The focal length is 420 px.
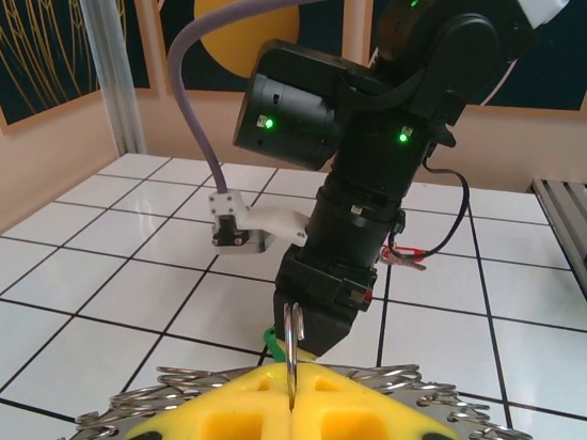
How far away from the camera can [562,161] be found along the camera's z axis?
0.65 m

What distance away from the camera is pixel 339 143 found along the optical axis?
26.6 centimetres

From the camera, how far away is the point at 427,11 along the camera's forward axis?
0.22m

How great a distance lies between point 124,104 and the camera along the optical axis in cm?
78.4

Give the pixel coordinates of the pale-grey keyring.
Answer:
[459, 427]

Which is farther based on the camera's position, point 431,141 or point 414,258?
point 414,258

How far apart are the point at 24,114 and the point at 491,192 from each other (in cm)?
69.9

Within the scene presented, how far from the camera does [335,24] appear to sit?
646mm

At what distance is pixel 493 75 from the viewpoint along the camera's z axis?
234 mm

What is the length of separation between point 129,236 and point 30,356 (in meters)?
0.20

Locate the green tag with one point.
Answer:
(269, 342)

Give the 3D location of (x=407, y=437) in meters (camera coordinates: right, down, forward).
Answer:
(0.017, 0.033, 0.062)

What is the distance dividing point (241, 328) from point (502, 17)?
31.6cm

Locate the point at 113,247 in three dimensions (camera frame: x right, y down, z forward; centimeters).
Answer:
(-22.4, 3.4, 51.9)

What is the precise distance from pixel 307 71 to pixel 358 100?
0.110 ft

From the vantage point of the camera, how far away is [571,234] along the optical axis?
537 millimetres

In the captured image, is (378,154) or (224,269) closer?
(378,154)

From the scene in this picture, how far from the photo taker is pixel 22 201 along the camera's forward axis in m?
0.62
